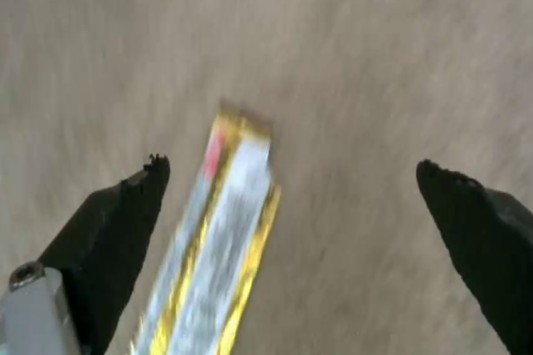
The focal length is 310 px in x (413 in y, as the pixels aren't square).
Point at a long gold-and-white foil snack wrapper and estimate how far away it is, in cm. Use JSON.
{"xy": [189, 321], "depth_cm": 24.0}
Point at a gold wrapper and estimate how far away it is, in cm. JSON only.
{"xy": [233, 128], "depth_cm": 27.5}
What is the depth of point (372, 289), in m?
0.251
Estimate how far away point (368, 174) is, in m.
0.270
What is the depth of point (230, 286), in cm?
24.3
